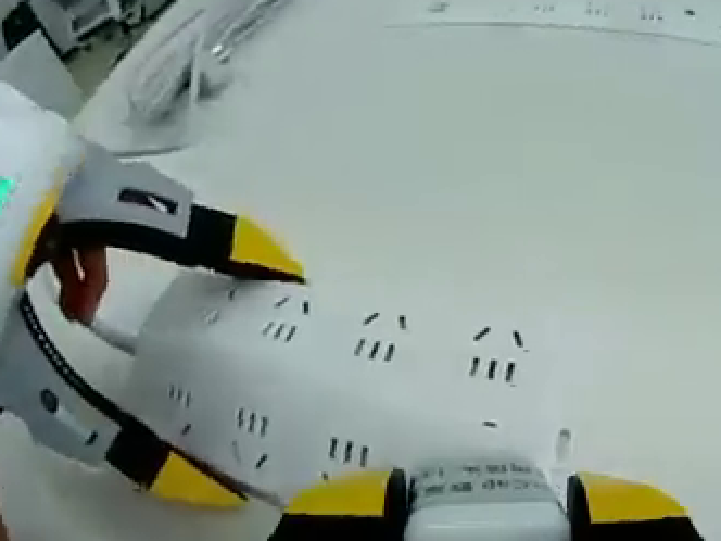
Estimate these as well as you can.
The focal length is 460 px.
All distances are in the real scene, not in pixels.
I'd like to know the distance between point (659, 168) and point (574, 309).

0.096 m

I'm trying to figure out if point (283, 196) or point (659, 168) is closer to the camera. Which?

point (659, 168)

From the viewpoint of this shot, is point (637, 5) under 0.5 m away? (yes/no)

yes

For point (257, 118) and point (654, 174), whose distance to the camera is larger?

point (257, 118)

